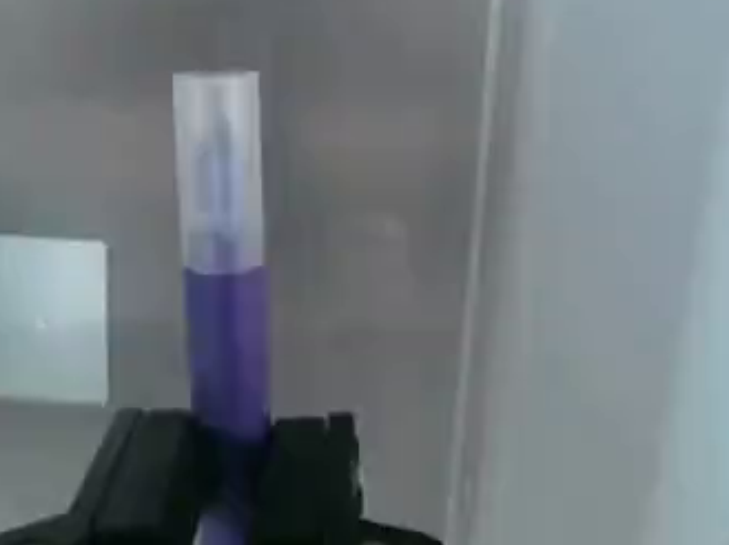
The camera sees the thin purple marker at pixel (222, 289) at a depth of 137 mm.
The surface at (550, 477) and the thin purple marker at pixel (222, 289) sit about 138 mm from each other.
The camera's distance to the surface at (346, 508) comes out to 120 mm.
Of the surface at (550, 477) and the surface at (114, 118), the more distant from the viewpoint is the surface at (550, 477).
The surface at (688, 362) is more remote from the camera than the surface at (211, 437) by 90 mm.
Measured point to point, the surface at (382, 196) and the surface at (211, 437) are 83 mm apart.
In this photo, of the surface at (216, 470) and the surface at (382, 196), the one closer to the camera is the surface at (216, 470).
